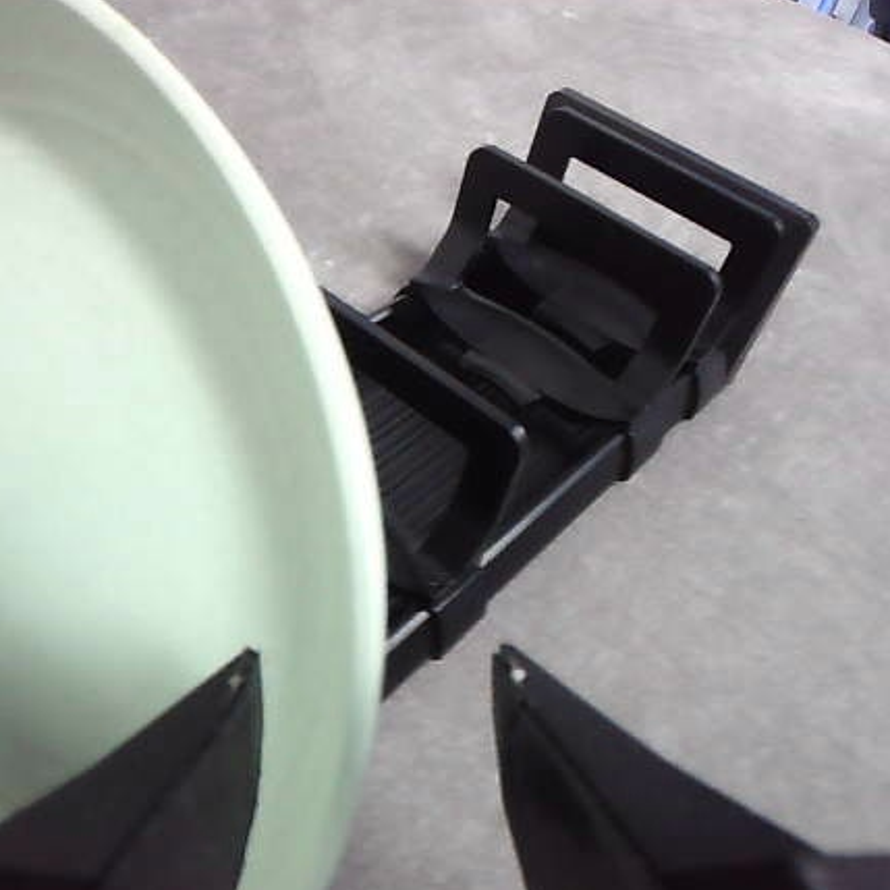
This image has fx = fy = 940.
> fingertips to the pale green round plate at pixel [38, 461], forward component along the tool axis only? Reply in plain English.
The pale green round plate at pixel [38, 461]: 6.1 centimeters.
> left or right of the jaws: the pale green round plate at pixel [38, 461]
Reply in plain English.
Left.
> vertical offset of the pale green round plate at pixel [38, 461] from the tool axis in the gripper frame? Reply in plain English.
Target offset 1.2 centimeters up.
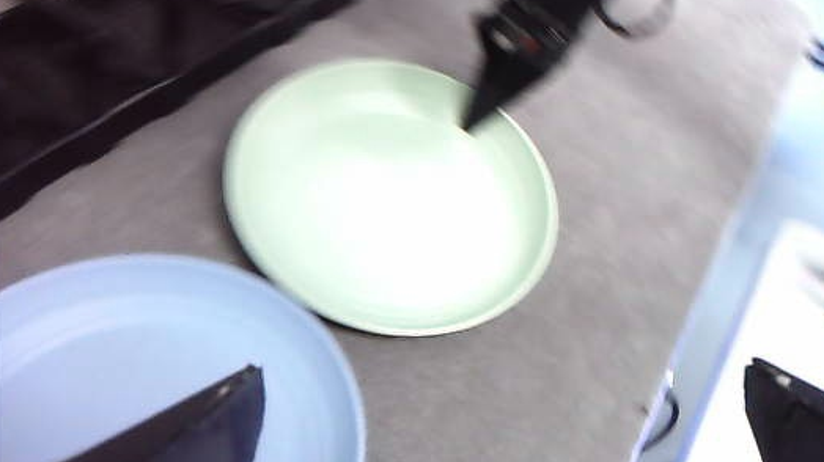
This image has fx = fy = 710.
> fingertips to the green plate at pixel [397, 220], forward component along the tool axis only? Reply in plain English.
The green plate at pixel [397, 220]: 32.0 centimeters.
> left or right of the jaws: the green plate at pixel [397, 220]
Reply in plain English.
Left.
